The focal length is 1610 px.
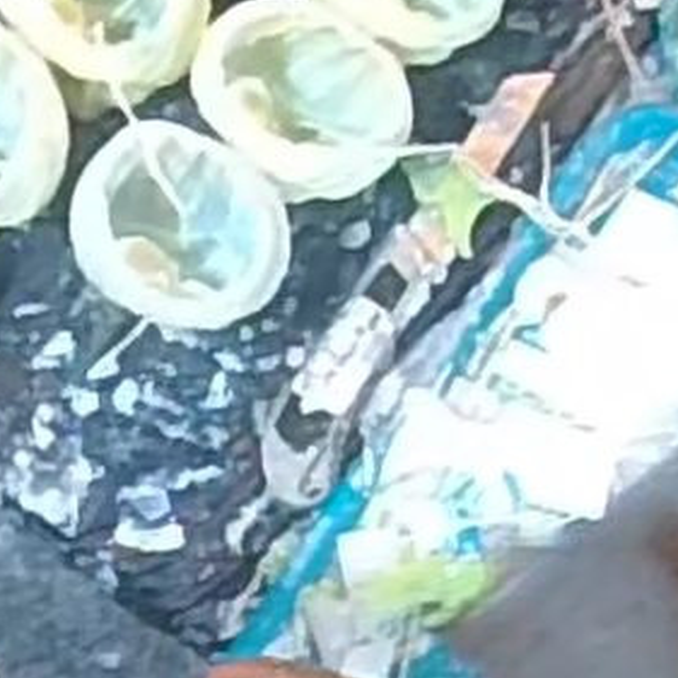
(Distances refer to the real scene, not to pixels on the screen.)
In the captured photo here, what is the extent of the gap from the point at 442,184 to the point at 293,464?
129 millimetres

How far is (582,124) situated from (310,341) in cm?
14.2

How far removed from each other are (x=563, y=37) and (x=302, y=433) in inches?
7.81

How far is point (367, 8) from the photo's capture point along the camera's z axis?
2.013ft

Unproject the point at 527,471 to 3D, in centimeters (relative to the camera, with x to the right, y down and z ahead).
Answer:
(7.4, 5.2, 63.5)

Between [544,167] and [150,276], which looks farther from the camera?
[544,167]

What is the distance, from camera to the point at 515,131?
2.189 ft

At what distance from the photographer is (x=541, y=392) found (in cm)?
64.9

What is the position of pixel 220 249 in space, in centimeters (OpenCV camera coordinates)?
(-4.5, -3.4, 61.7)

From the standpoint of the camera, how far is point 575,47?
67.7 centimetres

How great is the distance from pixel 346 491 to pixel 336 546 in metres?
0.022

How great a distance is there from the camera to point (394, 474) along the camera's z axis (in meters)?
0.628

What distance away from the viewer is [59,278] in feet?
2.065

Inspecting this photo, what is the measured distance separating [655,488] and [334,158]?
0.179 meters

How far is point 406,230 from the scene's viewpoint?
647 millimetres

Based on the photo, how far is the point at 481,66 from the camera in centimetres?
67.4

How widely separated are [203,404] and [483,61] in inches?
7.21

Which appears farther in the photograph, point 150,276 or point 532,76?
point 532,76

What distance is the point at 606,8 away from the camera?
680mm

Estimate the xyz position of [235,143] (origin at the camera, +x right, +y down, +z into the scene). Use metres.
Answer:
(-0.038, -0.071, 0.595)
